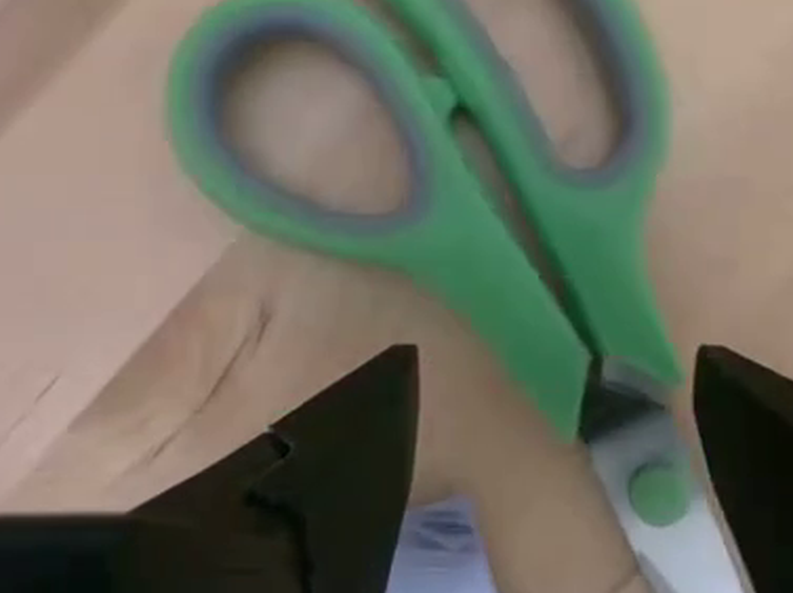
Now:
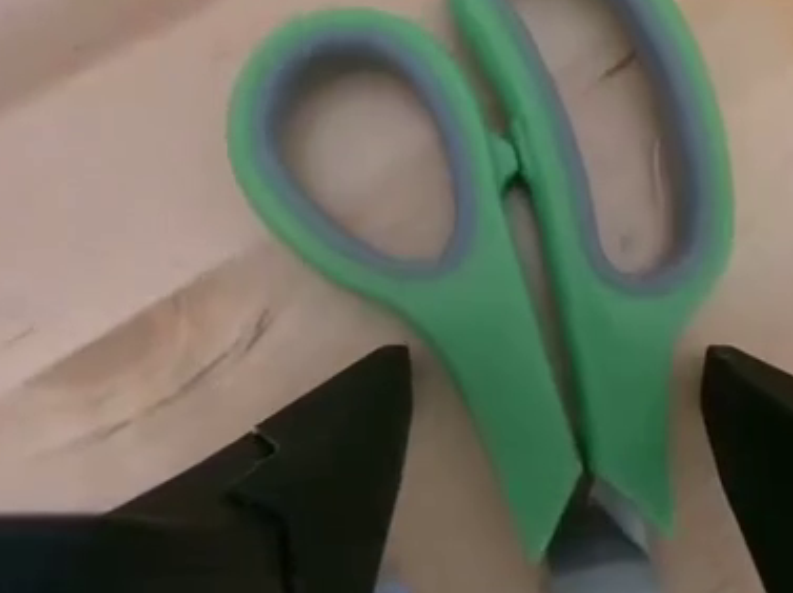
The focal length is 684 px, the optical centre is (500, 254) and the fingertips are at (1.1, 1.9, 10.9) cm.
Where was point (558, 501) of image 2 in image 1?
[576, 390]
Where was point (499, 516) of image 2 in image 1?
[524, 412]
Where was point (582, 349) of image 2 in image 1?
[560, 248]
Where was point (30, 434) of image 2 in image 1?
[91, 471]
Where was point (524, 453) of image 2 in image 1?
[530, 352]
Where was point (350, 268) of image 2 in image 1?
[326, 235]
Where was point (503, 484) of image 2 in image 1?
[520, 385]
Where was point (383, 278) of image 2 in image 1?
[360, 236]
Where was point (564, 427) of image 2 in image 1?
[564, 323]
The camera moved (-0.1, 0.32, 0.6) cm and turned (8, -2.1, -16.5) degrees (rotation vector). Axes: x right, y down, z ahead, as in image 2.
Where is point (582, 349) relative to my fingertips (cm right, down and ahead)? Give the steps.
In image 1: (560, 248)
Lens distortion: small
With the camera's turn undone = (560, 248) rotated by (-8, 2.1, 16.5) degrees = (571, 364)
Parallax in y = 364 - 349 = 15 px
Pixels from centre = 364 - 254 = 110 px
Depth = (focal length · move down - pixels from centre · move ahead) / parallax = (684 · 0.32 - 110 · 0.6) / 15 = (218.88 - 66) / 15 = 152.88 / 15 = 10.2 cm
Right of the camera = (x - centre x) · depth / focal length = (582 - 500) · 10.2 / 684 = 1.2 cm
Down from the camera = (y - centre y) · depth / focal length = (349 - 254) · 10.2 / 684 = 1.4 cm
From the fingertips = (right, down, depth) - fingertips = (1.2, 1.4, 10.2) - (1.1, 1.9, 10.9) = (0.1, -0.5, -0.7) cm
Between the fingers? yes
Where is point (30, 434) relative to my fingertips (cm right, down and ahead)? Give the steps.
In image 1: (91, 471)
Lens distortion: small
With the camera's turn undone = (91, 471) rotated by (-8, 2.1, 16.5) degrees = (49, 446)
Parallax in x = 49 - 30 = 19 px
Pixels from centre = 49 - 500 = -451 px
Depth = (focal length · move right - pixels from centre · move ahead) / parallax = (684 · (-0.1) - (-451) · 0.6) / 19 = (-68.4 - (-270.6)) / 19 = 202.2 / 19 = 10.6 cm
Right of the camera ≈ -7.4 cm
Down from the camera ≈ 2.9 cm
From the fingertips = (right, down, depth) - fingertips = (-7.4, 2.9, 10.6) - (1.1, 1.9, 10.9) = (-8.5, 1.0, -0.3) cm
Between the fingers? no
